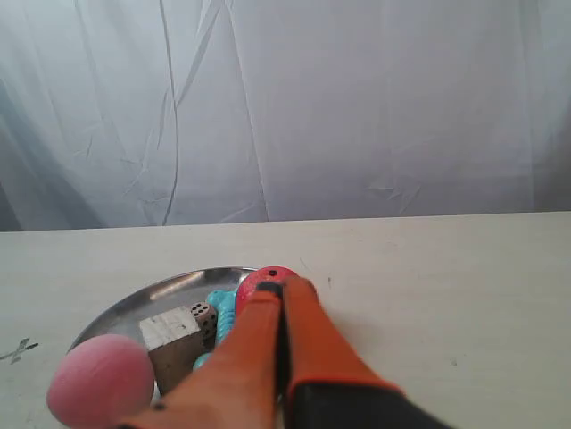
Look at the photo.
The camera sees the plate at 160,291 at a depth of 0.56 meters.
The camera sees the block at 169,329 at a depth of 0.42 meters.
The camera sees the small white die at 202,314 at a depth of 0.47 meters.
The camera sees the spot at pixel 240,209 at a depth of 0.89 meters.
